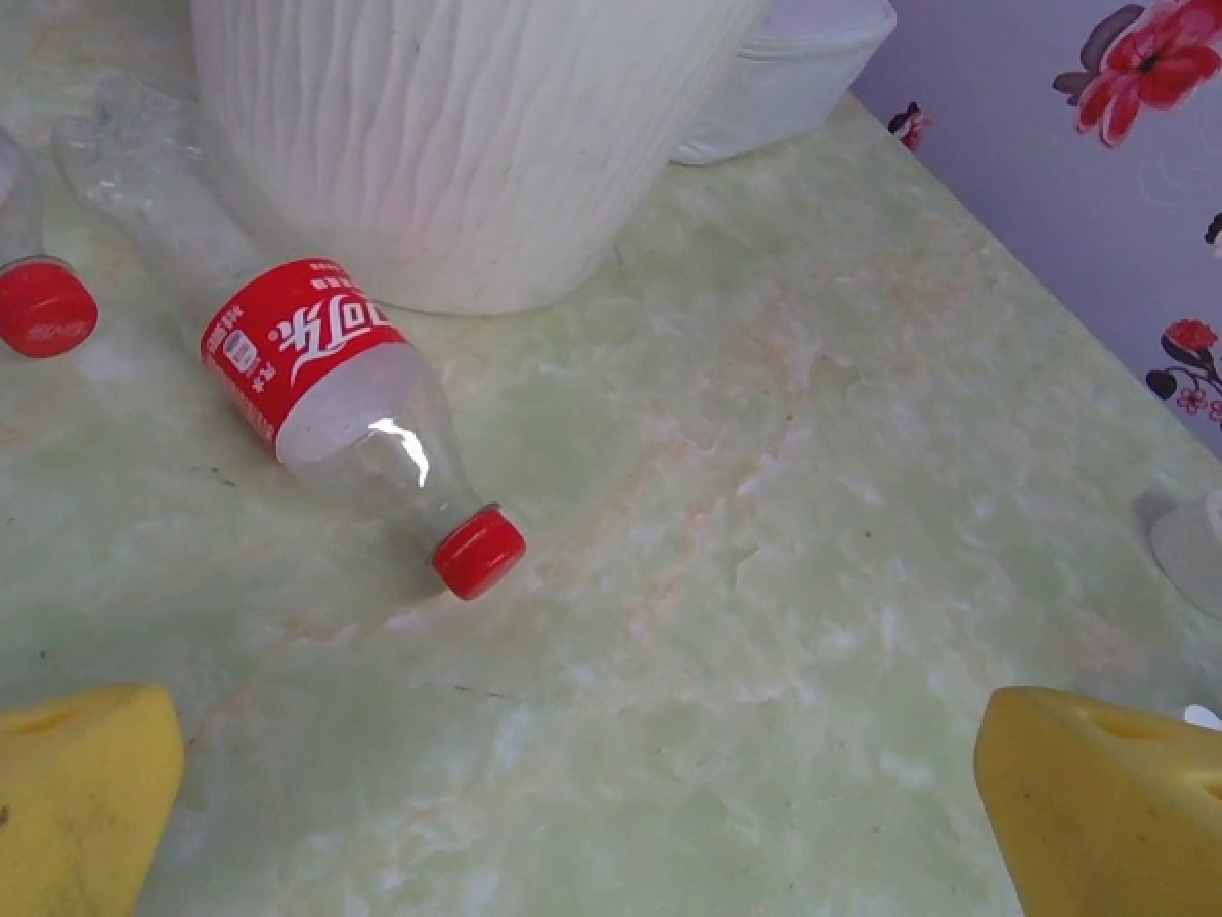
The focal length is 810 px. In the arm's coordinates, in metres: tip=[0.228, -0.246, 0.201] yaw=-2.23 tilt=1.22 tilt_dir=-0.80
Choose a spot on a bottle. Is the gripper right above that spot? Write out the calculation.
Bottle: at (324, 375)
Where the gripper would land: (347, 907)
Gap right in the picture ≈ -0.042 m
Gap up in the picture ≈ 0.143 m
Picture right, in the arm's axes = (cos(yaw), sin(yaw)) = (cos(-2.23), sin(-2.23)) = (-0.612, -0.790)
Picture up, in the arm's axes = (-sin(yaw), cos(yaw)) = (0.790, -0.612)
Move = gap right * picture right + gap up * picture up = -0.042 * (-0.612, -0.790) + 0.143 * (0.790, -0.612) = (0.139, -0.054) m
Goal = tip + move = (0.228, -0.246) + (0.139, -0.054) = (0.367, -0.300) m
Length of the move = sqrt(0.139^2 + (-0.054)^2) = 0.149 m
Lined up (within 0.02 m)? 0.149 >= 0.02, so no
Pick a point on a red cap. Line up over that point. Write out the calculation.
Red cap: at (488, 543)
Where the gripper would land: (347, 907)
Gap right in the picture ≈ 0.021 m
Gap up in the picture ≈ 0.100 m
Picture right, in the arm's axes = (cos(yaw), sin(yaw)) = (cos(-2.23), sin(-2.23)) = (-0.612, -0.790)
Picture up, in the arm's axes = (-sin(yaw), cos(yaw)) = (0.790, -0.612)
Move = gap right * picture right + gap up * picture up = 0.021 * (-0.612, -0.790) + 0.100 * (0.790, -0.612) = (0.066, -0.078) m
Goal = tip + move = (0.228, -0.246) + (0.066, -0.078) = (0.294, -0.324) m
Length of the move = sqrt(0.066^2 + (-0.078)^2) = 0.102 m
Already lined up (within 0.02 m)? 0.102 >= 0.02, so no
